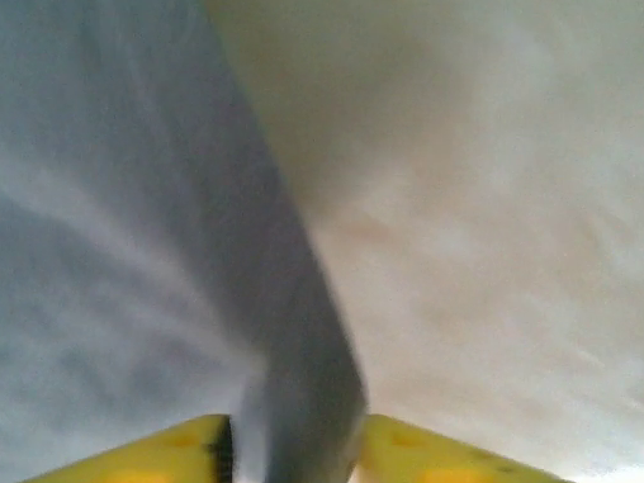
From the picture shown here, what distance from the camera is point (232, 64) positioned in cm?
22.8

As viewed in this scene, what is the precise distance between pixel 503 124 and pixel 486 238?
0.040m

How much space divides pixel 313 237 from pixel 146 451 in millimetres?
152

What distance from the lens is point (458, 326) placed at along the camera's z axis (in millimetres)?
193

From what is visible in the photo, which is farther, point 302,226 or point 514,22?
point 302,226

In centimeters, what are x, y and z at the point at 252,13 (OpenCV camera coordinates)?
(-3.0, -10.0, 21.7)

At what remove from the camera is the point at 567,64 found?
16.1cm

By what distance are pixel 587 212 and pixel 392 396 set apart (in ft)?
0.345

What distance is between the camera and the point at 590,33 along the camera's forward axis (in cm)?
15.6

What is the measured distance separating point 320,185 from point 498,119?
75 mm

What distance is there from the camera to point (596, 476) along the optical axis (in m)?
0.176

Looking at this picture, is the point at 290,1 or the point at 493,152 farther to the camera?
the point at 290,1

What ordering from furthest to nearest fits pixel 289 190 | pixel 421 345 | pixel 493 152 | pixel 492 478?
pixel 289 190, pixel 421 345, pixel 493 152, pixel 492 478

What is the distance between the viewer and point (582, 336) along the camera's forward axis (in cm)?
17.1

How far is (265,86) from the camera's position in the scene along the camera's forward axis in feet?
0.723

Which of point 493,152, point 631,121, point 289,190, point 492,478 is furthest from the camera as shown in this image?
point 289,190

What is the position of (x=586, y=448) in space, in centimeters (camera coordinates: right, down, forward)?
(9.2, 7.2, 17.6)

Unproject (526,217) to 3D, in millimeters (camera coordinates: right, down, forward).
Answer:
(69, -8, 174)

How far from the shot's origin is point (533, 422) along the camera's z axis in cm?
18.4

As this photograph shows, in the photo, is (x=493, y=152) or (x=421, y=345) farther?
(x=421, y=345)

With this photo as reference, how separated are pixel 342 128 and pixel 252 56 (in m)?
0.056

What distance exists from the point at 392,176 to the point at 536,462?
0.119m

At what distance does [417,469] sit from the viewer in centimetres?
7.1
